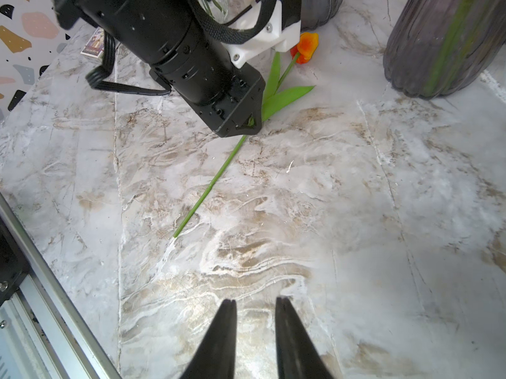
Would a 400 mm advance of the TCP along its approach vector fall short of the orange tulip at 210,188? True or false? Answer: false
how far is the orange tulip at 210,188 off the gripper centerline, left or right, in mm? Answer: Just about 66 mm left.
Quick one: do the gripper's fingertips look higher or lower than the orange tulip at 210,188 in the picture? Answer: The gripper's fingertips are lower in the picture.
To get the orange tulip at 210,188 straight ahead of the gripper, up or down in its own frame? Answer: You'd move down.
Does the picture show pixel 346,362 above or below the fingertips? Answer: In the picture, pixel 346,362 is below the fingertips.
